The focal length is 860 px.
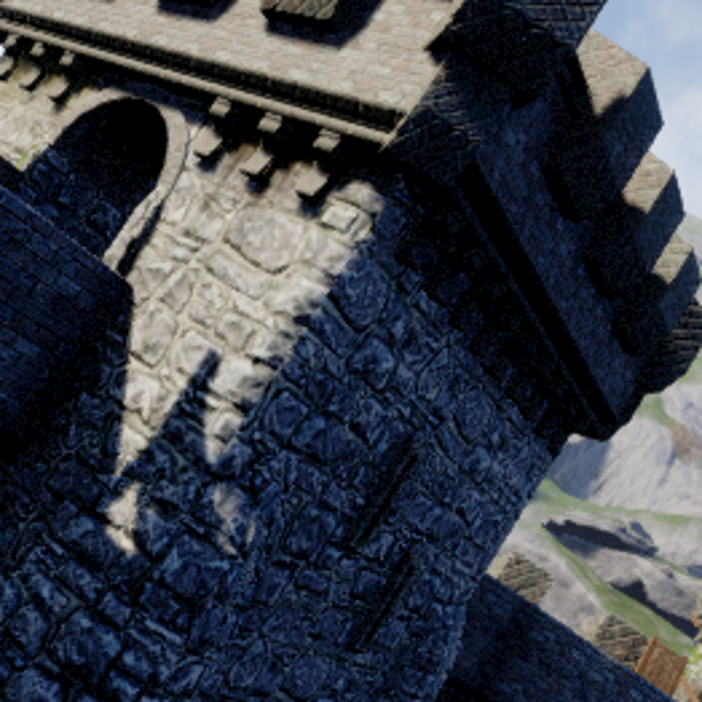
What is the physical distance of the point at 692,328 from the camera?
1887 centimetres

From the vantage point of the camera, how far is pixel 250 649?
489 inches

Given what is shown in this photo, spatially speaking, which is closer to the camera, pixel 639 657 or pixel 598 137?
pixel 598 137

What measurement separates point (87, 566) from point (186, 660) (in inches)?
62.0

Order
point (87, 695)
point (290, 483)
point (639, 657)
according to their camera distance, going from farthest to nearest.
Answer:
point (639, 657)
point (290, 483)
point (87, 695)

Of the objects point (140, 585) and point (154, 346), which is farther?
point (154, 346)

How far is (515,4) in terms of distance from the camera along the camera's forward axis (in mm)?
10024

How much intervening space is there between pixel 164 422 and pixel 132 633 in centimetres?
248

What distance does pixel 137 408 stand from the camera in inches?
425

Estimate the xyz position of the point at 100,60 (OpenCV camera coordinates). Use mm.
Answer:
(-4159, -4866, 13427)

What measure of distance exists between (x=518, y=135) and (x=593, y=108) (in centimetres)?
145

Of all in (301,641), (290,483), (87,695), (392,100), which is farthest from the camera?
(301,641)

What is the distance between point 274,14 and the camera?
460 inches

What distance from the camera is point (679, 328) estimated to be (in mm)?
18795

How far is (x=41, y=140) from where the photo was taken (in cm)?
1370

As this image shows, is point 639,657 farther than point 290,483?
Yes

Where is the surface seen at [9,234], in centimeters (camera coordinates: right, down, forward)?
(-411, -141, 965)

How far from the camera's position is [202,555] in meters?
9.97

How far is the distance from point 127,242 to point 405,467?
541 cm

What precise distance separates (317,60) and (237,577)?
6635mm

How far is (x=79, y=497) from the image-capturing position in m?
10.6

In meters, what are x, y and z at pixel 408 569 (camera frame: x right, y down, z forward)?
(0.79, 3.59, 15.27)

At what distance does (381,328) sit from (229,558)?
3555 millimetres
